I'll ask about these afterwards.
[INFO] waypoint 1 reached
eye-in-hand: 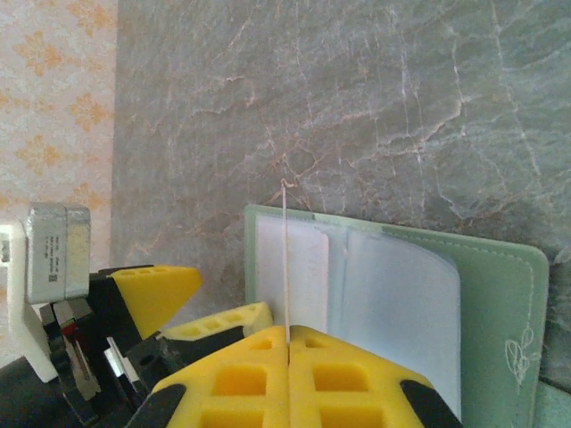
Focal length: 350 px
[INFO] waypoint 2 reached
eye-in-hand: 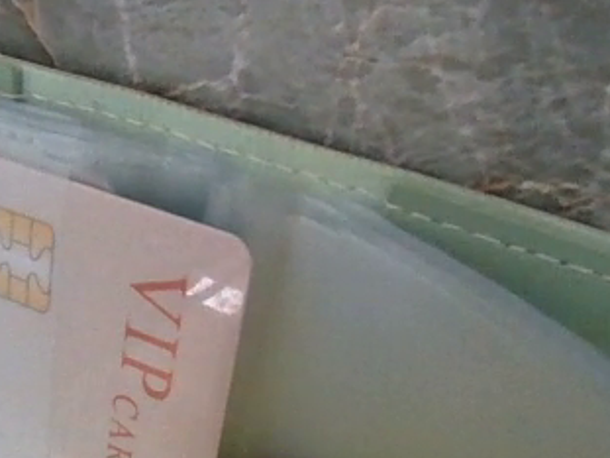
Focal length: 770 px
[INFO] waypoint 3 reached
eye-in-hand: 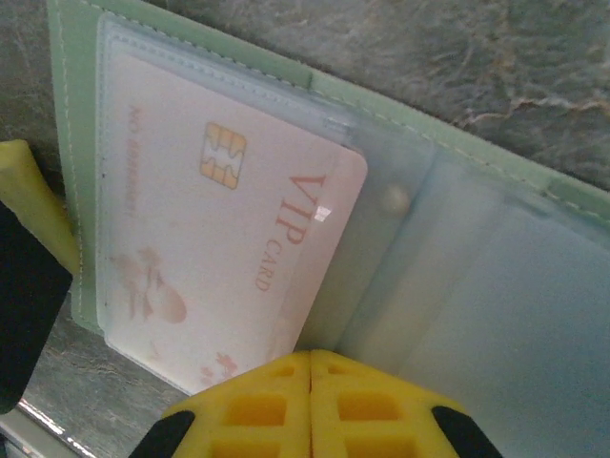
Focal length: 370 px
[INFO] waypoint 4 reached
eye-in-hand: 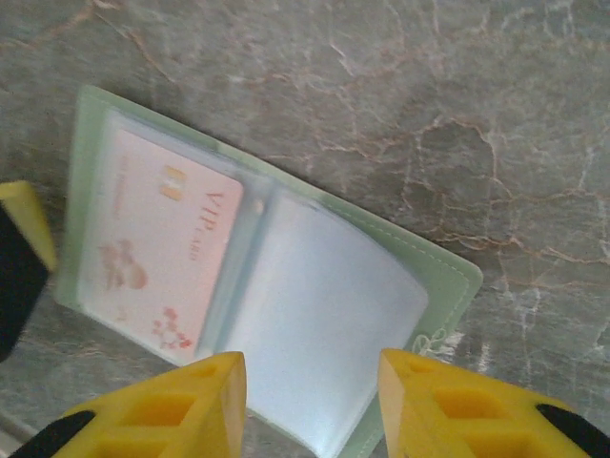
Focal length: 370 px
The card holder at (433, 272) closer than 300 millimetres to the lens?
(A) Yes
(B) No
(A) Yes

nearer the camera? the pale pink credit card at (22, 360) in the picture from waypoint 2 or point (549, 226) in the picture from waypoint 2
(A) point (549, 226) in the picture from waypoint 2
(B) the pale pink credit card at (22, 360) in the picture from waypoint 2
(A) point (549, 226) in the picture from waypoint 2

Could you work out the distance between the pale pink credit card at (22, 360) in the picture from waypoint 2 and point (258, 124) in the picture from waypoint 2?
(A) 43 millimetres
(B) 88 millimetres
(A) 43 millimetres

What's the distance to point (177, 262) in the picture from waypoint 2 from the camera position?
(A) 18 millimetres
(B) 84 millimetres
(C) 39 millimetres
(B) 84 millimetres

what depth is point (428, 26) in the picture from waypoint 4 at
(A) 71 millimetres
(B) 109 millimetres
(B) 109 millimetres

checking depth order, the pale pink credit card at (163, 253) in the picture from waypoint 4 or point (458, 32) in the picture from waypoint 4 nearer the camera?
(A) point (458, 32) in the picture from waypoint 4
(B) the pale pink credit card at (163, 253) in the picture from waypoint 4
(A) point (458, 32) in the picture from waypoint 4

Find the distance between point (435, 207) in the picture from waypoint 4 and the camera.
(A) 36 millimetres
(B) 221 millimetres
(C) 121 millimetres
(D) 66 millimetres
(C) 121 millimetres

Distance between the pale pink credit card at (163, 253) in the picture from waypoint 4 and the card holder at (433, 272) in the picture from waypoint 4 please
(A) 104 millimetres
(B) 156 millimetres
(A) 104 millimetres

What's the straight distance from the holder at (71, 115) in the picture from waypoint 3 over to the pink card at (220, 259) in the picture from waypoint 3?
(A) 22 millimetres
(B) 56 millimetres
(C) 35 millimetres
(B) 56 millimetres

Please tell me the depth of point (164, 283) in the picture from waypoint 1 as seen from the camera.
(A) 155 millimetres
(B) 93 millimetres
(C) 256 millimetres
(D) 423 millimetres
(C) 256 millimetres

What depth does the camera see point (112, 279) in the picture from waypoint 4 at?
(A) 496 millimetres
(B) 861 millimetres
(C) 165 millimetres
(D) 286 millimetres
(C) 165 millimetres

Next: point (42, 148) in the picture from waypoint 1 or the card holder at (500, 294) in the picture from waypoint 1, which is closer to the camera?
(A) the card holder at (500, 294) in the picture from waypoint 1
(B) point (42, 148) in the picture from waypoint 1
(A) the card holder at (500, 294) in the picture from waypoint 1

